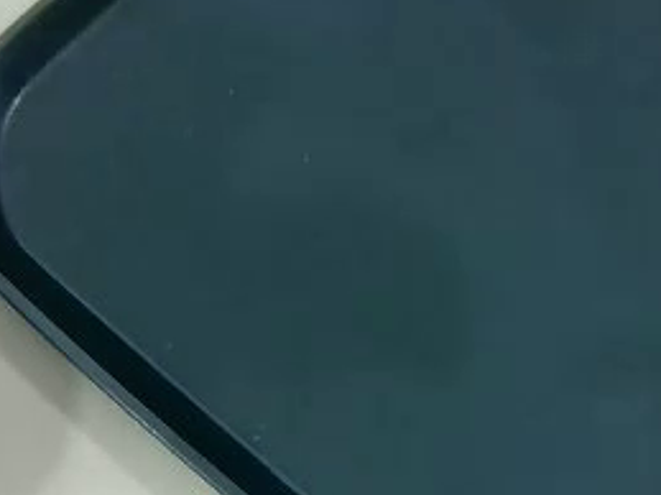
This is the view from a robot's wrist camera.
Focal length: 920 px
Roughly how far is the surface at (583, 304) from the surface at (440, 304) in the actual scene? Use inches.
Answer:
1.7 in
What's the distance to the surface at (248, 8) from the camera position? Use inches.
Answer:
11.8 in
Say the depth of the surface at (440, 304). Use inches.
Answer:
10.6 in
Could you estimate how far the surface at (583, 304) is from the camera? Use inches.
Answer:
10.7 in
distance from camera to the surface at (335, 14)? Use inches.
Answer:
11.8 in
How far away from the viewer does the surface at (567, 442) sit? Use inches.
Answer:
10.2 in
What's the z-distance of the surface at (567, 141) from the camera? Use inches.
Answer:
11.4 in
